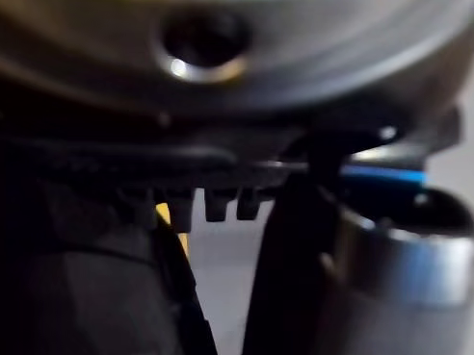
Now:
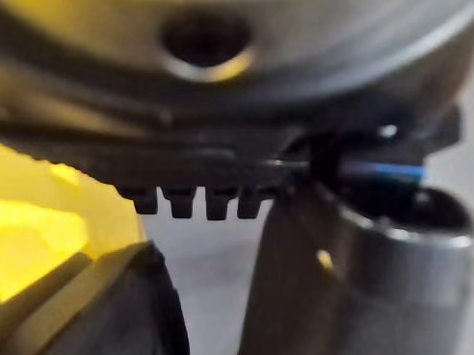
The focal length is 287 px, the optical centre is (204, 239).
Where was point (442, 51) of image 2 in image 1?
on the gripper
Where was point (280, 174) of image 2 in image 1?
on the gripper
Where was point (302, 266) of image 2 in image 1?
on the gripper
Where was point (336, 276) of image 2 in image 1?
on the gripper
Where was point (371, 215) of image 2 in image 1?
on the gripper
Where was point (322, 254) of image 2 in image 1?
on the gripper
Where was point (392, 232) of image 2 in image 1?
on the gripper
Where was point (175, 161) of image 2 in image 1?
on the gripper
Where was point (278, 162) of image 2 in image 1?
on the gripper
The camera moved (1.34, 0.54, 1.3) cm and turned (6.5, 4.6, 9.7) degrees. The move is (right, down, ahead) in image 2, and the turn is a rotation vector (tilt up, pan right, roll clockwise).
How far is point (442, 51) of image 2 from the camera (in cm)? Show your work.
Same point in image 1: it moves with the camera, so can't triangulate
Estimated depth ≈ 4.2 cm
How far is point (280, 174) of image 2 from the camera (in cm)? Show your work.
Same point in image 1: it moves with the camera, so can't triangulate
Estimated depth ≈ 6.0 cm
